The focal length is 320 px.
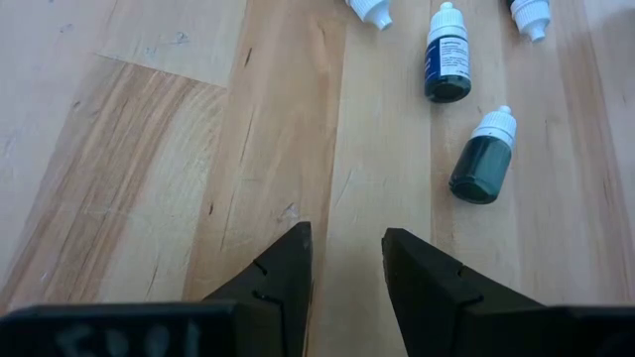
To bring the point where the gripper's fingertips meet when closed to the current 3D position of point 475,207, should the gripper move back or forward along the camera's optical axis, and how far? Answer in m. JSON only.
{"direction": "forward", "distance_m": 0.029}

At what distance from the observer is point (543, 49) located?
18.4 centimetres

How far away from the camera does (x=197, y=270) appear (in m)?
0.10

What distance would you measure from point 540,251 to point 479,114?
68mm

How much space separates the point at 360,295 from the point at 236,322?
0.276 feet

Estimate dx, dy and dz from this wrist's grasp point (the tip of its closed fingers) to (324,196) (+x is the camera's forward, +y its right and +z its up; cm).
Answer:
(0.7, -0.8, 1.3)

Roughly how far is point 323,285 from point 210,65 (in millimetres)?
87

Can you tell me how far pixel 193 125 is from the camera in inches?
4.26

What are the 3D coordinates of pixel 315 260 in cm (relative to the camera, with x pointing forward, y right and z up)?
(11.0, -0.2, -2.7)

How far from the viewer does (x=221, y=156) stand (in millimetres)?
109

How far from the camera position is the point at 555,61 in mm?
185

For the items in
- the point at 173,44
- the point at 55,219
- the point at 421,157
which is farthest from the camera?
the point at 421,157

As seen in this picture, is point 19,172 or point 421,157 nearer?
point 19,172

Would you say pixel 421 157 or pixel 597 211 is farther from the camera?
pixel 597 211

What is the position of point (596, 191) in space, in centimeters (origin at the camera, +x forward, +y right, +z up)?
(16.7, 14.5, -0.6)

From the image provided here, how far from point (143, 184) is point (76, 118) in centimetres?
2.8

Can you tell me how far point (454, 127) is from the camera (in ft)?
0.48

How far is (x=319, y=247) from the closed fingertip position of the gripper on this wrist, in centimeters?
1.1

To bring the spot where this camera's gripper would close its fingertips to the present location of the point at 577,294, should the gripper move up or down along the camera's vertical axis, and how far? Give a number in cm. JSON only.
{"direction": "down", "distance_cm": 3.2}

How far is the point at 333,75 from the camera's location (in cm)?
13.2

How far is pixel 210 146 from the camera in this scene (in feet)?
0.36

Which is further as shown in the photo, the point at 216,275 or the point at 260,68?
the point at 260,68

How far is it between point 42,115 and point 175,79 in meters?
0.04

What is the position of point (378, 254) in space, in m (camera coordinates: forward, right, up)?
(0.118, 0.021, -0.027)

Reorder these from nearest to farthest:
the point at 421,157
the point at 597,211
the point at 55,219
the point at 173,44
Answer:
1. the point at 55,219
2. the point at 173,44
3. the point at 421,157
4. the point at 597,211

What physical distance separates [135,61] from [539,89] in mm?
193

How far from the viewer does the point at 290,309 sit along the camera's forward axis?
6.5 cm
